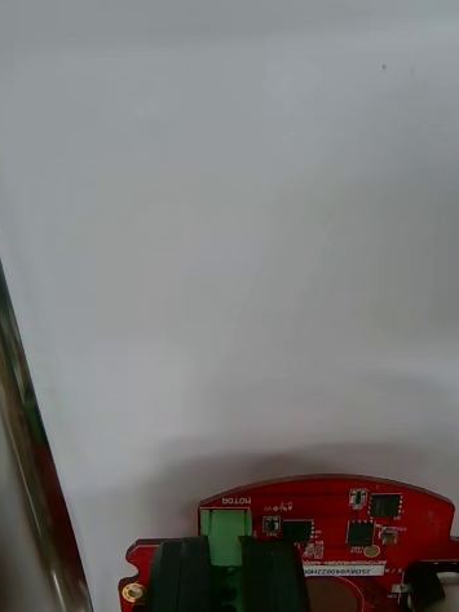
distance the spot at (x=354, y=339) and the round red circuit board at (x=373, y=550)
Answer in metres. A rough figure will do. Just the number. 0.05
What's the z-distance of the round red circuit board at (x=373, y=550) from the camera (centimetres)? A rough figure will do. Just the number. 11
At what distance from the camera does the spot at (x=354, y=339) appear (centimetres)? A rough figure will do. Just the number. 11
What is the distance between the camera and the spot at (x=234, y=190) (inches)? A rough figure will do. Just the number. 4
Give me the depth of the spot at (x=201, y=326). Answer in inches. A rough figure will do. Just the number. 4
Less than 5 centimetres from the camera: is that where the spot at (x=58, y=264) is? No
